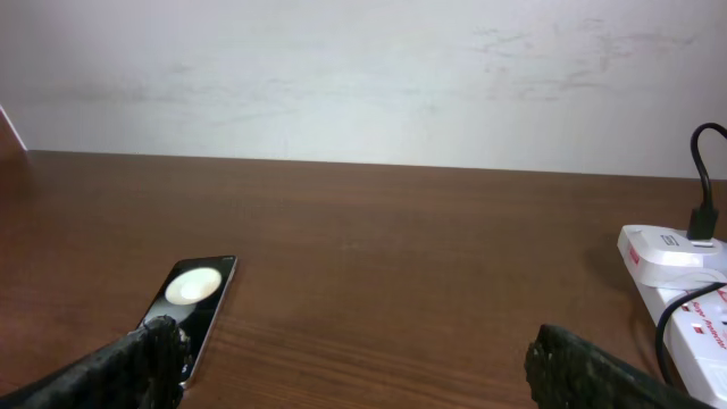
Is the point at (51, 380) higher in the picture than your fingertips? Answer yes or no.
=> no
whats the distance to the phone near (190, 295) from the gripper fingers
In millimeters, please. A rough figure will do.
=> 326 mm
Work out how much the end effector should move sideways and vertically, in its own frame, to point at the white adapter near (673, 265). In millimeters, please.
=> right 248 mm and down 95 mm
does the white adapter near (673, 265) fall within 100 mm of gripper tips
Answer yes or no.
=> no
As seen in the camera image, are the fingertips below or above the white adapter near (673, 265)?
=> below
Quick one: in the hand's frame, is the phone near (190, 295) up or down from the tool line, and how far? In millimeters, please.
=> down 166 mm
